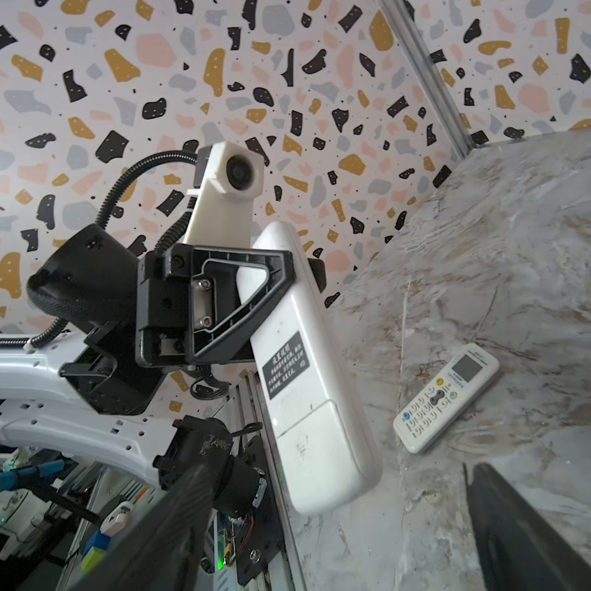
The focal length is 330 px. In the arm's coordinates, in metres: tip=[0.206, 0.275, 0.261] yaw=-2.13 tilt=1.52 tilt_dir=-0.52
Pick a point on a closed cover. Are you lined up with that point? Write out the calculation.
Closed cover: pixel (319, 435)
Going straight down, the gripper lands: below the image
Error right in the image ~ -0.022 m
Error up in the image ~ 0.038 m
Image right, in the arm's axes = (cos(yaw), sin(yaw)) = (cos(-2.13), sin(-2.13)) = (-0.531, -0.848)
Image up, in the arm's axes = (-sin(yaw), cos(yaw)) = (0.848, -0.531)
Move = error right * image right + error up * image up = -0.022 * (-0.531, -0.848) + 0.038 * (0.848, -0.531) = (0.044, -0.002) m
New position = tip + move = (0.206, 0.275) + (0.044, -0.002) = (0.250, 0.273) m
Length of the move = sqrt(0.044**2 + (-0.002)**2) = 0.044 m
Lined up (within 0.02 m)? 0.044 >= 0.02, so no
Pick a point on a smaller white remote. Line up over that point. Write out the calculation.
Smaller white remote: pixel (444, 397)
Going straight down, the gripper lands: below the image
Error right in the image ~ -0.014 m
Error up in the image ~ 0.202 m
Image right, in the arm's axes = (cos(yaw), sin(yaw)) = (cos(-2.13), sin(-2.13)) = (-0.531, -0.848)
Image up, in the arm's axes = (-sin(yaw), cos(yaw)) = (0.848, -0.531)
Move = error right * image right + error up * image up = -0.014 * (-0.531, -0.848) + 0.202 * (0.848, -0.531) = (0.179, -0.095) m
New position = tip + move = (0.206, 0.275) + (0.179, -0.095) = (0.385, 0.180) m
Length of the move = sqrt(0.179**2 + (-0.095)**2) = 0.203 m
Lined up already (within 0.02 m)? 0.203 >= 0.02, so no
